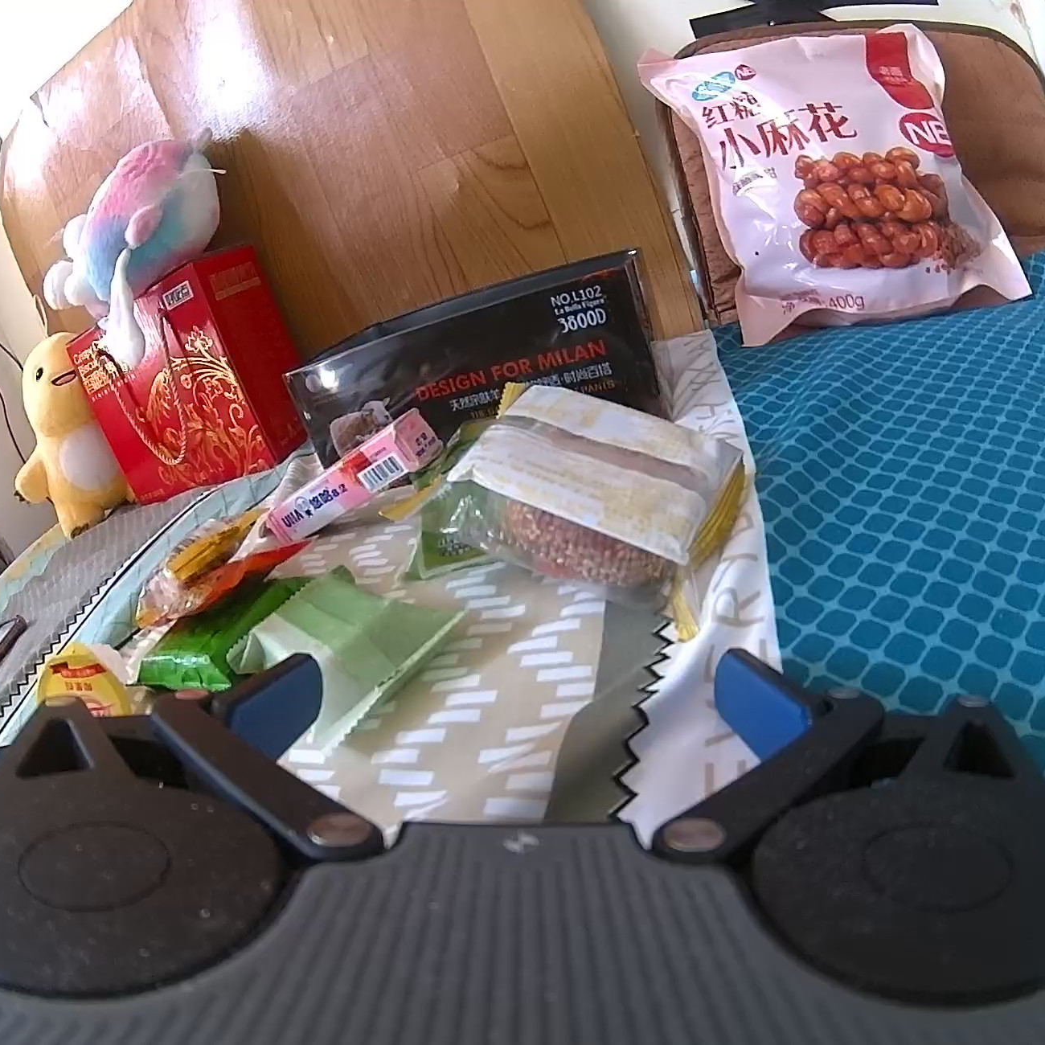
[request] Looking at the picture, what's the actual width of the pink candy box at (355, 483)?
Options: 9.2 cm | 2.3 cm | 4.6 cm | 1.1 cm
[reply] 2.3 cm
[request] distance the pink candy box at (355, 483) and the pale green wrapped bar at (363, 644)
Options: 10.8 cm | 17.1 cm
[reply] 10.8 cm
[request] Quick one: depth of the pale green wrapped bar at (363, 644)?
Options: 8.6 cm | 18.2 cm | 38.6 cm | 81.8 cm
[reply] 18.2 cm
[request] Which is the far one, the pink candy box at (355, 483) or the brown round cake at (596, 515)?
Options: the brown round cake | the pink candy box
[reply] the pink candy box
